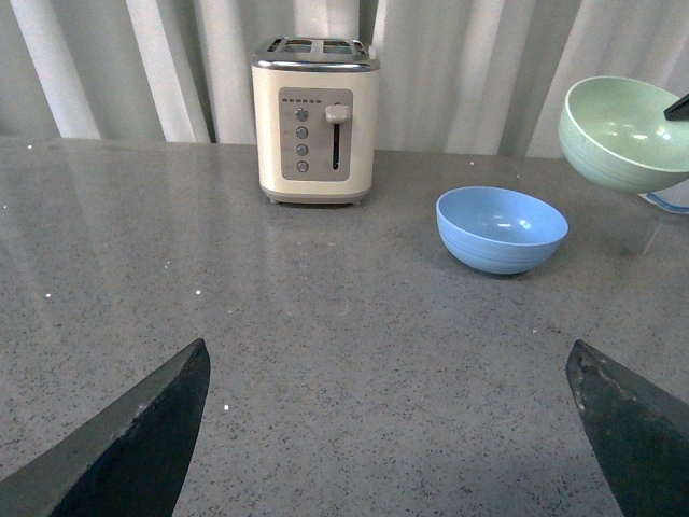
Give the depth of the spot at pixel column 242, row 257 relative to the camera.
approx. 0.466 metres
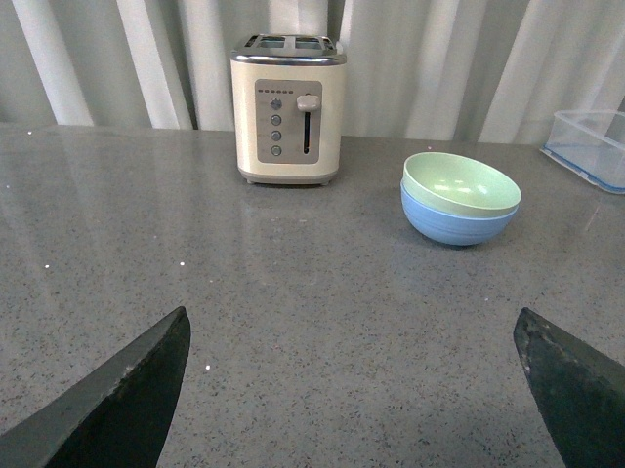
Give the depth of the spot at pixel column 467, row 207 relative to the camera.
approx. 0.397 metres
